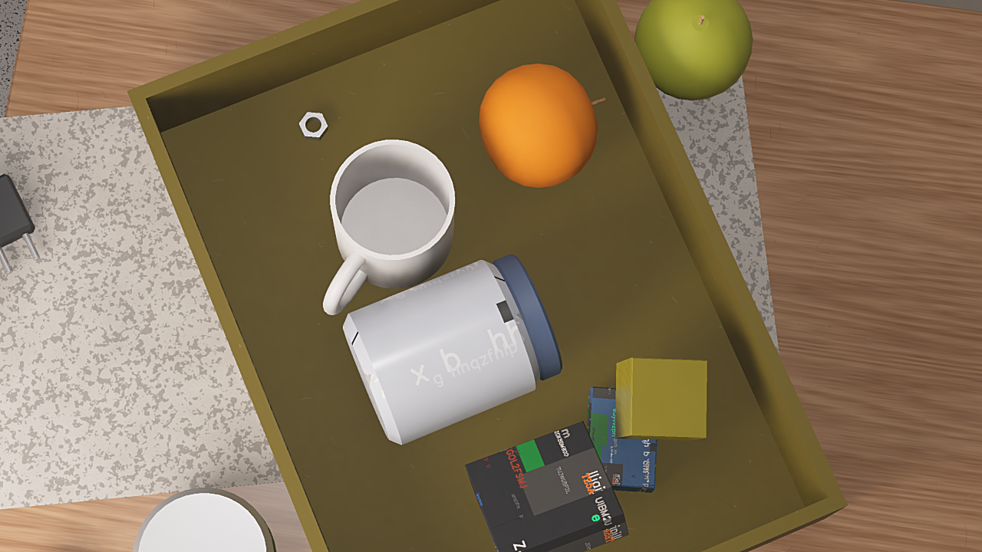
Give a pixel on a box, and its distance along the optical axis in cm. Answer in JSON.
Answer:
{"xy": [548, 495], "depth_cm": 122.1}

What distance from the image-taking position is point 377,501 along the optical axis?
1.280 m

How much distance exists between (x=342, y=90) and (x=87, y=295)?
210 millimetres

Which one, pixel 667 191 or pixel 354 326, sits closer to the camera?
pixel 354 326

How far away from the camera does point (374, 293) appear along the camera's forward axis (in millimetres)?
1310

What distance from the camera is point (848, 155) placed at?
1343 millimetres

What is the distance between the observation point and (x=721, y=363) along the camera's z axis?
1306 millimetres

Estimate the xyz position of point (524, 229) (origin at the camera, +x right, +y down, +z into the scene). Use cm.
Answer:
(2.1, -3.0, 132.2)

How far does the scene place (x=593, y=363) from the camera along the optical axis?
1304 millimetres

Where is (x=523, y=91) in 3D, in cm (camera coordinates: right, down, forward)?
(2.0, -11.3, 126.4)

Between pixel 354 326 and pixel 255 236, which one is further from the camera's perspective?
pixel 255 236

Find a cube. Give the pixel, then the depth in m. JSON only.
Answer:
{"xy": [661, 399], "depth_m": 1.230}

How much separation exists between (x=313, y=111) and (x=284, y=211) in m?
0.069

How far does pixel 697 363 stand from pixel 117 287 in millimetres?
370

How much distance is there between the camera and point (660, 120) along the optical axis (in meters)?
1.265

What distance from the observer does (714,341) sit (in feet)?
4.294

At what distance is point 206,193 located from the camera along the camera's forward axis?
1321 millimetres

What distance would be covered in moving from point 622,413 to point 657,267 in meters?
0.115
